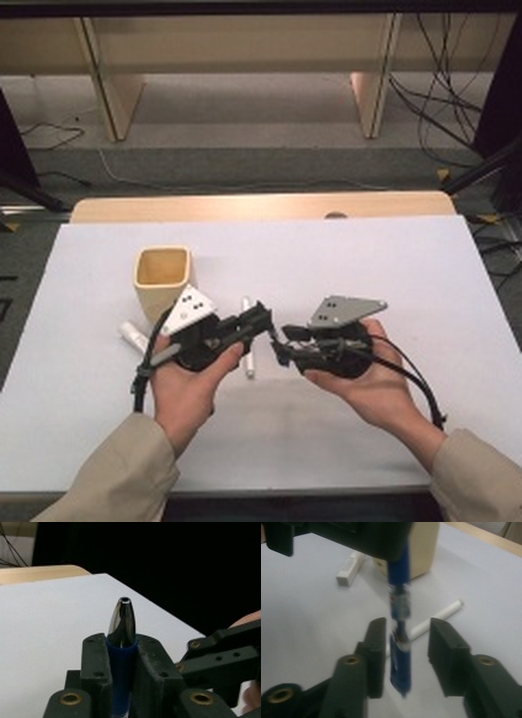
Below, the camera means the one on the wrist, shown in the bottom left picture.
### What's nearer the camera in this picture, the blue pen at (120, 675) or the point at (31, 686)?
The blue pen at (120, 675) is in front.

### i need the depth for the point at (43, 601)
42.4 cm or so.

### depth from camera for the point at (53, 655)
About 31.9 cm.

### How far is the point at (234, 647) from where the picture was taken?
About 18.4 cm from the camera.

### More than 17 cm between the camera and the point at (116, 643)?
Nope.

